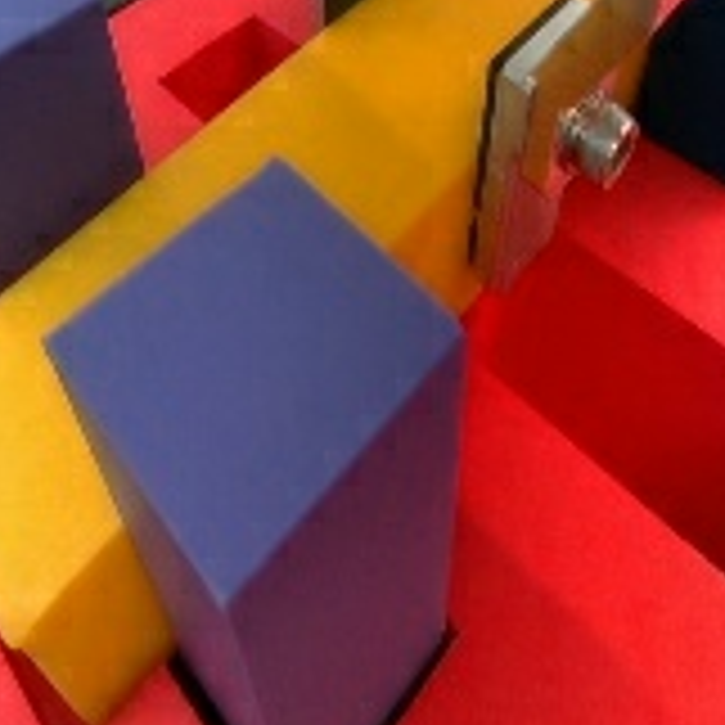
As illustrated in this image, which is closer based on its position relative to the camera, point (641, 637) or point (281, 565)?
point (281, 565)

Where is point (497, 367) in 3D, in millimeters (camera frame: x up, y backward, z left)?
(-1, -177, -34)

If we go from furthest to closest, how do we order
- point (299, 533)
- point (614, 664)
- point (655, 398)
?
point (655, 398) > point (614, 664) > point (299, 533)

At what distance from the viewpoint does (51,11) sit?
10.2 cm

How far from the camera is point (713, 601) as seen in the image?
0.111 meters

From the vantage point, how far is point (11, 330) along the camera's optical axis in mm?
102

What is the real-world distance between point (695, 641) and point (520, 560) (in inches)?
1.09

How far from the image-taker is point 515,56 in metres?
0.104

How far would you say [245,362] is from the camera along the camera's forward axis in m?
0.071

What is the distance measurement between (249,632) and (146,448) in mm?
16

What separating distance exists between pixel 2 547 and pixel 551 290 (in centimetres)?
11.8

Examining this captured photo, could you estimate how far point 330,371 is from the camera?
70 mm

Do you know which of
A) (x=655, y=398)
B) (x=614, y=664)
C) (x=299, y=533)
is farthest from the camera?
(x=655, y=398)

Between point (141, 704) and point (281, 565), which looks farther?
point (141, 704)

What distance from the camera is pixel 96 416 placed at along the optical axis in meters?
0.070

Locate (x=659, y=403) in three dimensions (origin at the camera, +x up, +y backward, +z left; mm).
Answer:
(-7, -152, -65)

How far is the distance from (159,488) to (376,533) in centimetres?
2.3

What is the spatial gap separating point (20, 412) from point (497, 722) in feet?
0.245

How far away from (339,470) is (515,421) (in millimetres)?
71

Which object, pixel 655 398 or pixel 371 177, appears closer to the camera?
pixel 371 177

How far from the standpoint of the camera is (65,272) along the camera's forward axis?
0.107m

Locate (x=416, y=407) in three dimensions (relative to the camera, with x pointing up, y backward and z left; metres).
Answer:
(-0.003, -0.070, -0.005)

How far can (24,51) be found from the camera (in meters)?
0.100
